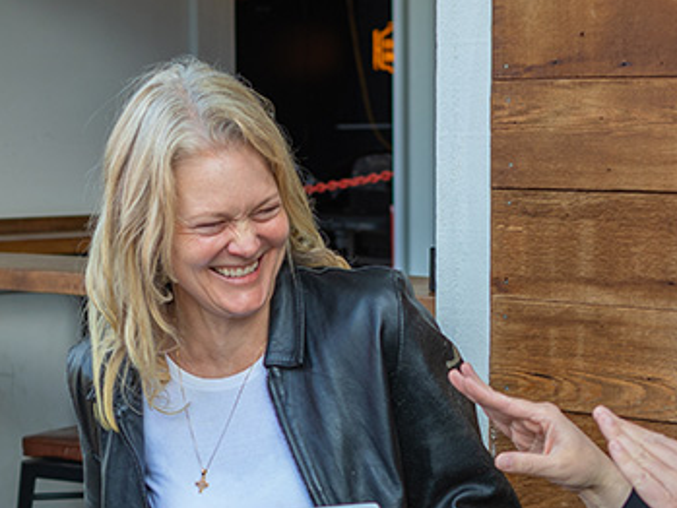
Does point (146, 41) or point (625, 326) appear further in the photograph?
point (146, 41)

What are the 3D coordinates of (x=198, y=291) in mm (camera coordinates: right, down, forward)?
(-175, 47, 1766)

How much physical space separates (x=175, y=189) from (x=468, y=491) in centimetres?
53

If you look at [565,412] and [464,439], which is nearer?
[464,439]

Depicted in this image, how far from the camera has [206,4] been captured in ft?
16.0

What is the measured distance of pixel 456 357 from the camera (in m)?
1.90

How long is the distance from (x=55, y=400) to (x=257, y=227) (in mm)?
2811

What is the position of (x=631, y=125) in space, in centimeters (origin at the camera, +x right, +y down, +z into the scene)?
(44, -19, 215)

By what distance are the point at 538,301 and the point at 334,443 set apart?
61cm

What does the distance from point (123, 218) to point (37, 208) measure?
2869 mm

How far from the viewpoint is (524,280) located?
7.47 ft

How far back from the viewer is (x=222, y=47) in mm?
4948

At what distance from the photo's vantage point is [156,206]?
68.4 inches

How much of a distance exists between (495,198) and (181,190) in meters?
0.71

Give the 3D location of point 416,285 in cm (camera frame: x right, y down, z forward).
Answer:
(16, 7, 300)

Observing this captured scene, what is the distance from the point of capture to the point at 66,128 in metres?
4.62

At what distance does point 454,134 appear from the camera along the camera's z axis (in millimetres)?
2325

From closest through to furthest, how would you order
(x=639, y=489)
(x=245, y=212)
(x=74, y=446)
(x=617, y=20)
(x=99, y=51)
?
(x=639, y=489)
(x=245, y=212)
(x=617, y=20)
(x=74, y=446)
(x=99, y=51)

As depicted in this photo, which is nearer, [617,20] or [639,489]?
[639,489]

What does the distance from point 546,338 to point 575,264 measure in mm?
132

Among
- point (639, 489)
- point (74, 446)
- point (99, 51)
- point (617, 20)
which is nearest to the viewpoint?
point (639, 489)

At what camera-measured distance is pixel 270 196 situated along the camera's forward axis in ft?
5.79

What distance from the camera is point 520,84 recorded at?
7.36ft
